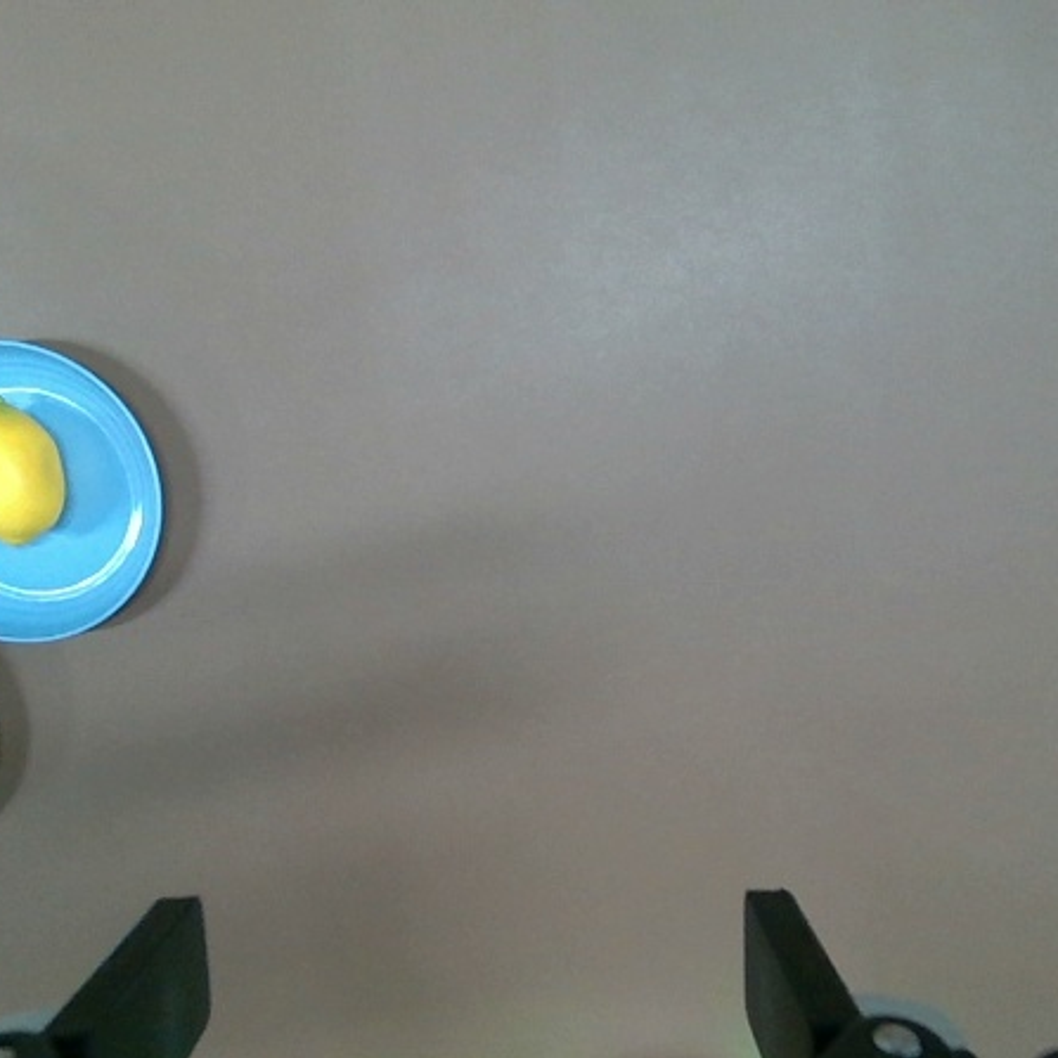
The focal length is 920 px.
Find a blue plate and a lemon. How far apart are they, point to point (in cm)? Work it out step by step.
Blue plate: pixel (55, 585), depth ≈ 61.7 cm
Lemon: pixel (3, 455), depth ≈ 55.0 cm
Gap in the image plane ≈ 8.0 cm
Depth gap = 61.7 − 55.0 = 6.7 cm
Straight-line distance = √(gap in the image plane² + depth gap²) = √(8.0² + 6.7²) = 10.4 cm
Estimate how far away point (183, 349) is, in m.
0.595
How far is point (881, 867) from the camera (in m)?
0.662
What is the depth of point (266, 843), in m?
0.664
